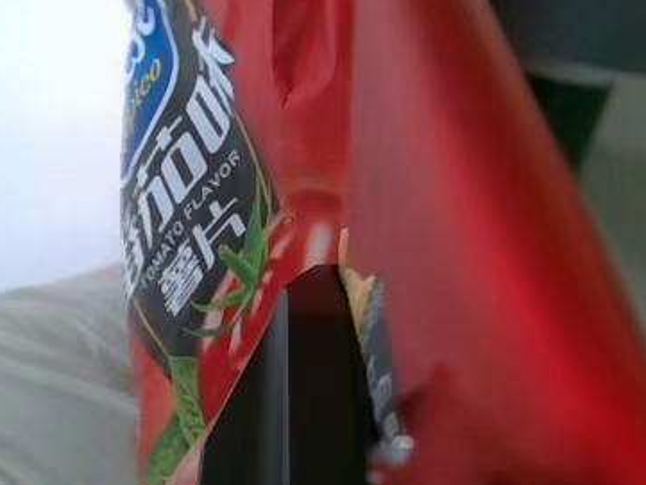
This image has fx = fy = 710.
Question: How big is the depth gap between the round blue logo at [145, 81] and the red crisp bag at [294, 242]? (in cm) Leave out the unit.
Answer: 5.2

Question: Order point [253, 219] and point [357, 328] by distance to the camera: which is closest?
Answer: point [357, 328]

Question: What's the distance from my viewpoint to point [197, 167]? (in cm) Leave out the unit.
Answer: 14.0

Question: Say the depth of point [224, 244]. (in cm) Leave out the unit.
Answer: 13.0

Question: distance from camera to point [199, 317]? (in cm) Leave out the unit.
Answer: 13.5

